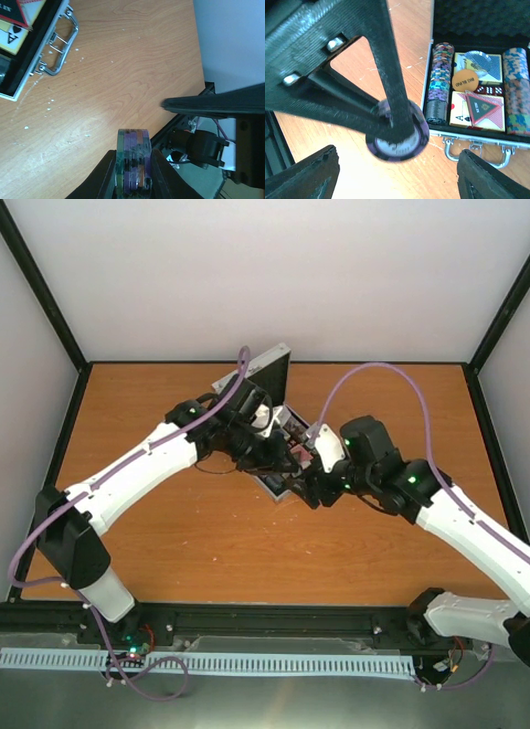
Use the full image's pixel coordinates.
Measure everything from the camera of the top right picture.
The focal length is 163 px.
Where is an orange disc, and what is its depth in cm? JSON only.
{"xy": [465, 80], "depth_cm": 31.4}
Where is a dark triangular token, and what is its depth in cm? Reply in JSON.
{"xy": [482, 109], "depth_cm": 28.8}
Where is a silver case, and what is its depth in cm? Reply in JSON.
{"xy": [472, 136], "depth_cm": 27.1}
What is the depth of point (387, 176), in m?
0.297
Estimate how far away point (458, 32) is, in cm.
34.7
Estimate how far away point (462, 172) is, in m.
0.090
